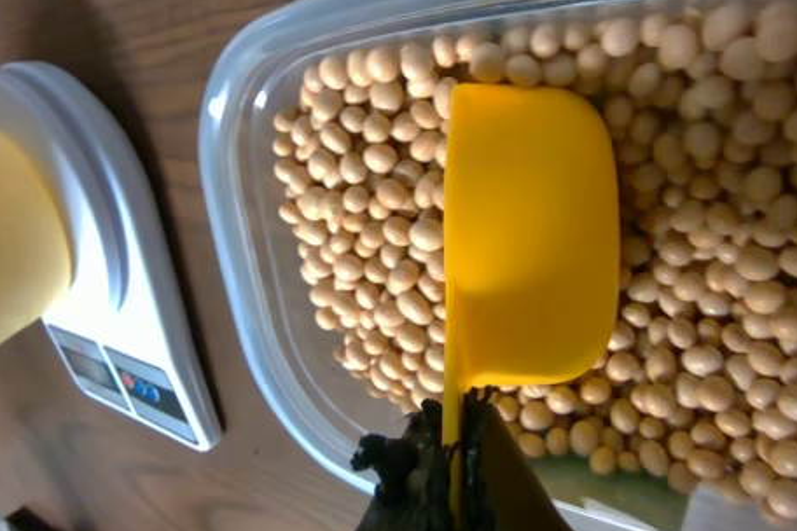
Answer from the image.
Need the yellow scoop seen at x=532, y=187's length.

5.4 cm

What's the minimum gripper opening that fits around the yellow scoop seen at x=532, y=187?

3.1 cm

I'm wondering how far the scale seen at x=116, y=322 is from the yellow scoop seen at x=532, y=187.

29.2 cm

